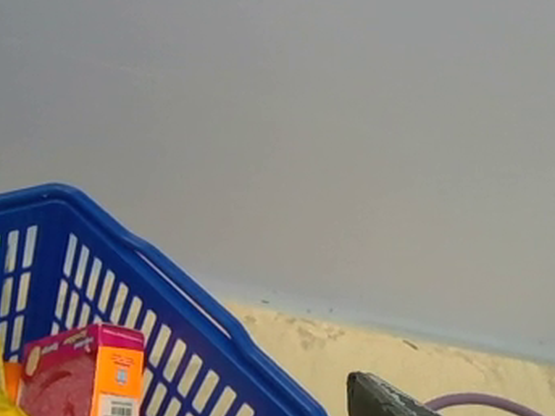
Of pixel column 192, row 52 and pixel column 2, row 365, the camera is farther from pixel column 192, row 52.
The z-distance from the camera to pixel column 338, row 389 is 0.70 m.
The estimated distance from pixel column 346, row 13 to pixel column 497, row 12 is 0.15 m.
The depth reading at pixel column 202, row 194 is 0.72 m.
